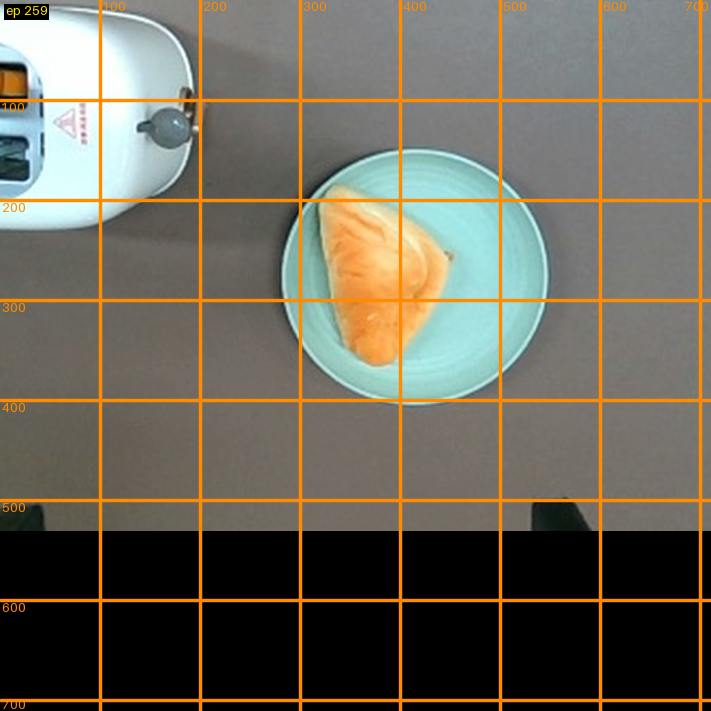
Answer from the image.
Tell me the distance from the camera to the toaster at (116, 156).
46.8 cm.

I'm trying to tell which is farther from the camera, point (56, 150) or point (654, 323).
Point (654, 323).

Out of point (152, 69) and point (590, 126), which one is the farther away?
Point (590, 126).

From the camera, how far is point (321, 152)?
62.0 cm.

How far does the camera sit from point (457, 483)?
68.6 cm.

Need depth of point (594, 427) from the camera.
67.2 cm.

